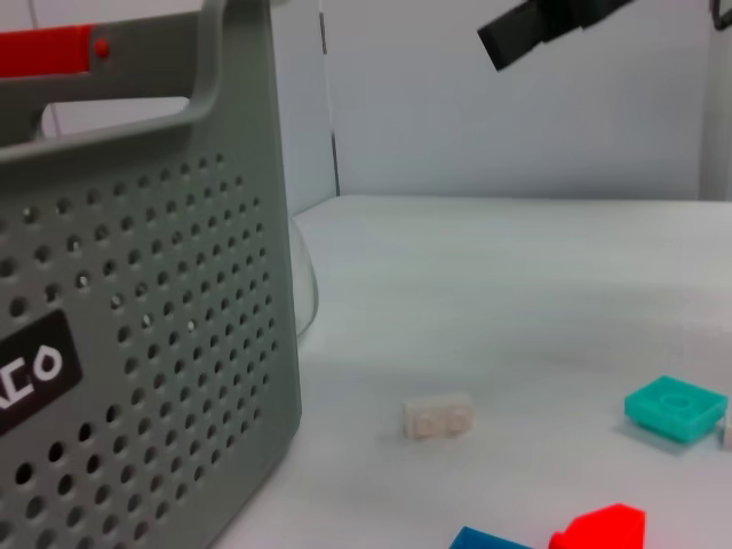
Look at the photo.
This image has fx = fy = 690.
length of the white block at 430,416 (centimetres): 3.2
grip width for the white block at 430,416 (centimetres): 1.8
